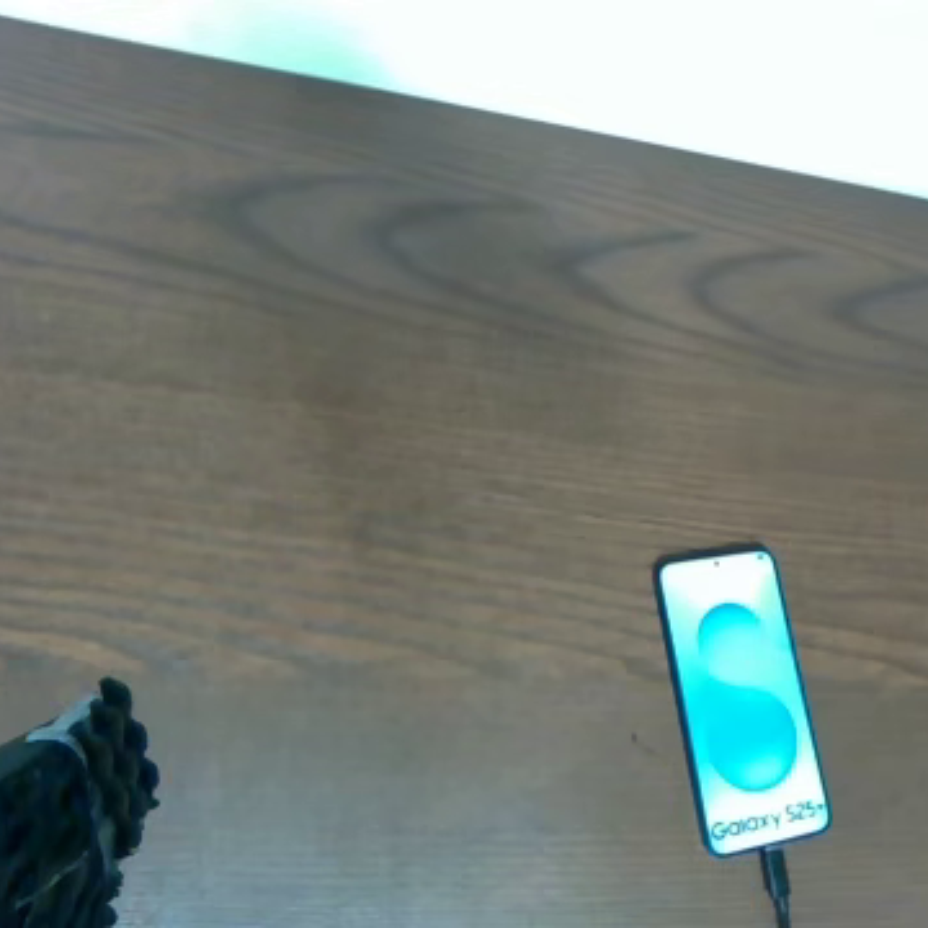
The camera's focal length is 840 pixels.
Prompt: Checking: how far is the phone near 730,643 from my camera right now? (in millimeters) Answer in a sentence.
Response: From the viewpoint of this photo, the phone near 730,643 is 471 mm away.

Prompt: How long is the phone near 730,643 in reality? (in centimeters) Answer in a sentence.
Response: In real life, the phone near 730,643 is about 16.0 cm long.

